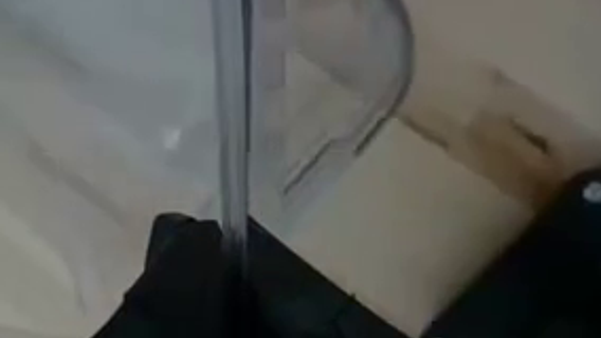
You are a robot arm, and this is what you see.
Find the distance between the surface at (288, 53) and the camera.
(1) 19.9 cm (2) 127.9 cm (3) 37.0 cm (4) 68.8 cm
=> (3) 37.0 cm
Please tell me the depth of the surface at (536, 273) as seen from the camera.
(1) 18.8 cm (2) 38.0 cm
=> (2) 38.0 cm
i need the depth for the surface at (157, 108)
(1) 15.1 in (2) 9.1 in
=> (1) 15.1 in
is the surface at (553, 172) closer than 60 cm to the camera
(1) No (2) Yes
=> (2) Yes
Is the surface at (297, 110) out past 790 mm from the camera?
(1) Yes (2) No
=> (2) No
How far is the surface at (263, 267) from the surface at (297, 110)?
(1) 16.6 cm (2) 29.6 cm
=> (2) 29.6 cm
